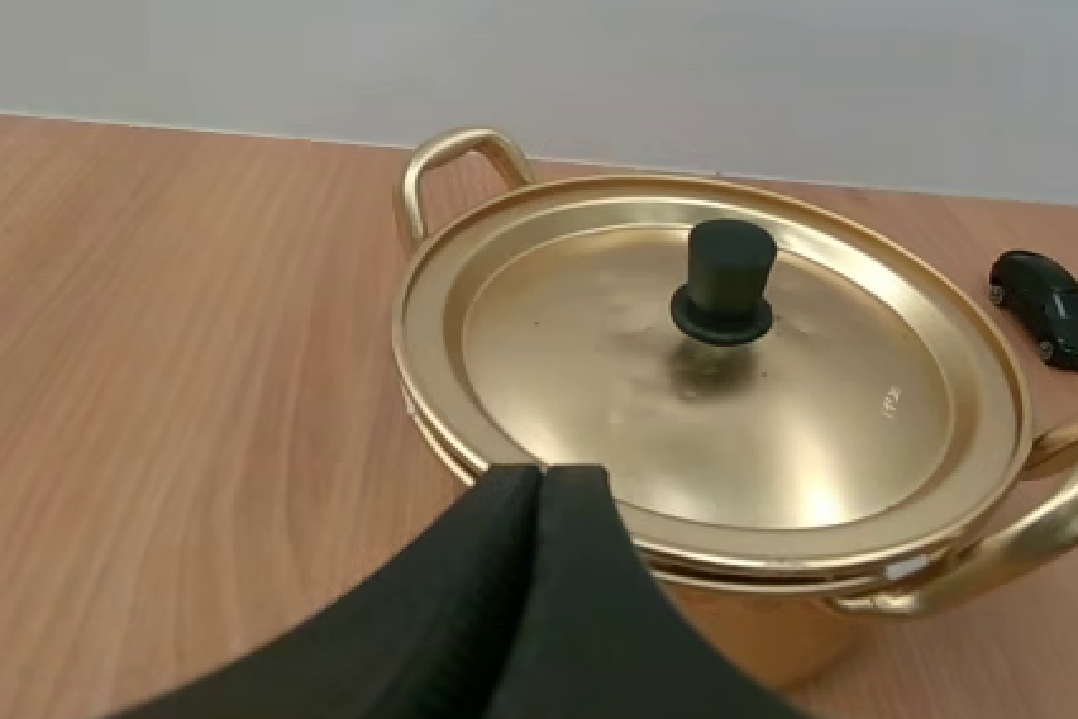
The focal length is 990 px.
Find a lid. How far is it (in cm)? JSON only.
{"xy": [800, 411], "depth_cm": 23.7}
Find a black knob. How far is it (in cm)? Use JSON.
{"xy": [722, 310], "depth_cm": 24.5}
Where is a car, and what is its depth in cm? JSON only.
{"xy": [1031, 284], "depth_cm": 42.6}
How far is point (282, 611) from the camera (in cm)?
25.4
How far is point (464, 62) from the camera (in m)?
0.468
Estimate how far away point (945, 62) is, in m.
0.491
